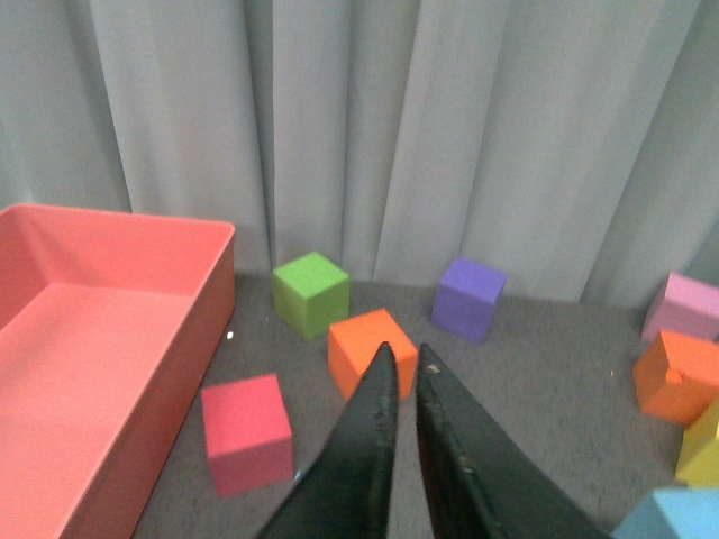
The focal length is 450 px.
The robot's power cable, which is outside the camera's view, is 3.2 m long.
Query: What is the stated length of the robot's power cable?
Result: It is 3.2 m.
Query: How far off is the blue block @ [674, 515] from whoever took this picture? Give it in cm.
Result: 22.6 centimetres
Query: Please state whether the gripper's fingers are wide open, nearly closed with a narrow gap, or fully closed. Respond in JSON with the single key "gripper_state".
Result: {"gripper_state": "nearly closed with a narrow gap"}
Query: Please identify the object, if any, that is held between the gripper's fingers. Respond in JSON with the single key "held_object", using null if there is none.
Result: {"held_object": null}
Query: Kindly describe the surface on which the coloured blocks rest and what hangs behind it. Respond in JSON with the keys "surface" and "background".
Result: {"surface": "dark grey surface with small pale specks", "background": "light grey curtain"}
Query: Range to point [169, 115]? Give it in cm.
Result: 47.3 centimetres
Query: I need the actual distance from the blue block @ [674, 515] to point [220, 148], not the on-screen one. Give it in cm.
Result: 48.5 centimetres
